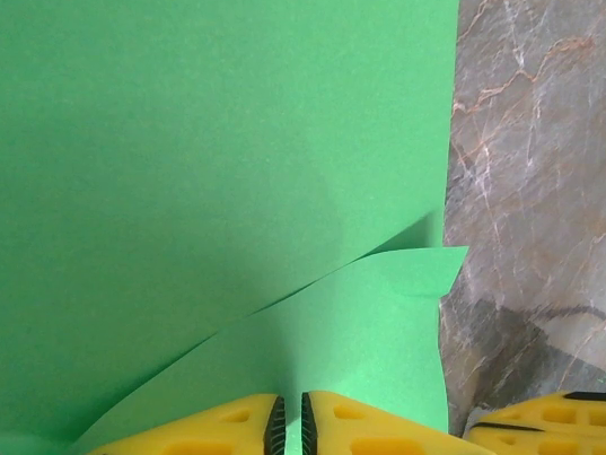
Question: What distance separates the surface at x=586, y=165 from the camera?
A. 15.6 centimeters B. 7.5 centimeters
Answer: A

Question: What's the depth to the surface at x=460, y=84?
A. 9.9 centimeters B. 6.7 centimeters C. 14.6 centimeters
Answer: A

Question: What's the depth to the surface at x=351, y=395?
A. 15.5 centimeters B. 10.3 centimeters
Answer: B

Question: Compute the depth of the surface at x=234, y=47 in camera coordinates.
A. 3.2 centimeters B. 1.7 centimeters C. 6.3 centimeters
Answer: C

